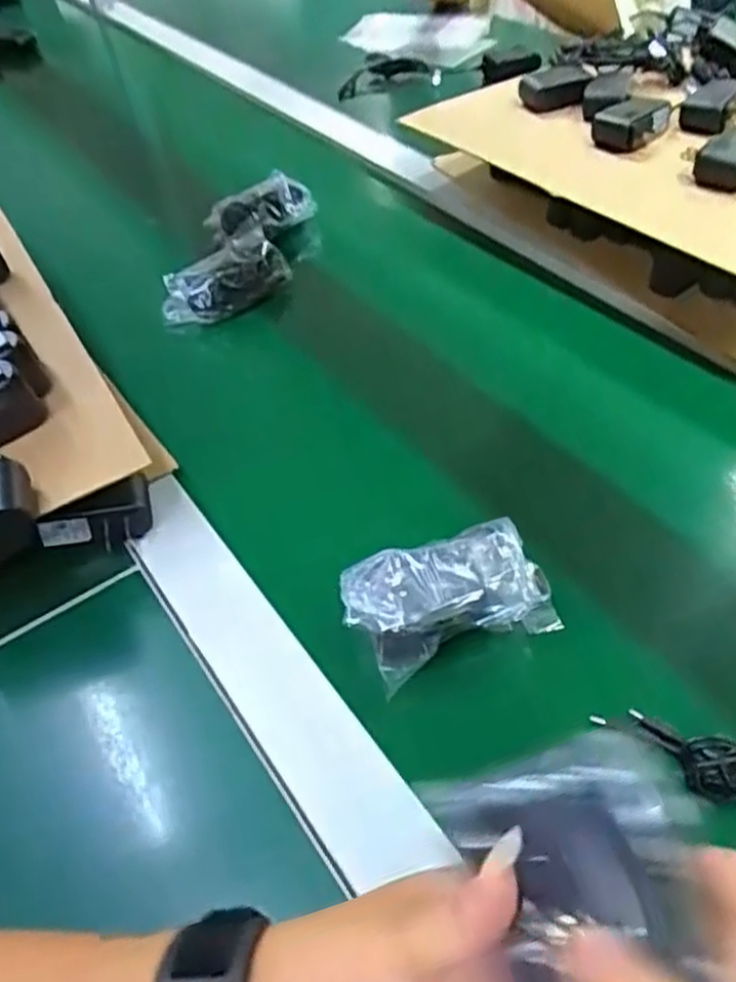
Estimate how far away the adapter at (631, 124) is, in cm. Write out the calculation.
Edge pixels: (592, 140), (672, 108)
Actual size ≈ 8.0 cm
Size in the image = sqrt((672 - 592)^2 + (140 - 108)^2) = 86 px
Focal length ≈ 770 px
Depth = focal length * actual size / size in the image = 770 * 8.0 / 86 = 71.6 cm
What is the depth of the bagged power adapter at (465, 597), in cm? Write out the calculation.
Edge pixels: (343, 623), (524, 551)
Actual size ≈ 11.6 cm
Size in the image = sqrt((524 - 343)^2 + (623 - 551)^2) = 195 px
Depth = focal length * actual size / size in the image = 770 * 11.6 / 195 = 45.8 cm
